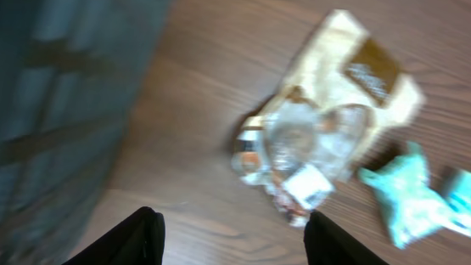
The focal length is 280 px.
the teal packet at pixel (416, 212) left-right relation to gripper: Right
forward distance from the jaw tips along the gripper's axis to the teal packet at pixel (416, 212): 18.2 centimetres
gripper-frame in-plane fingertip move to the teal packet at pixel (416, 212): Right by 22.5 centimetres, down by 17.0 centimetres
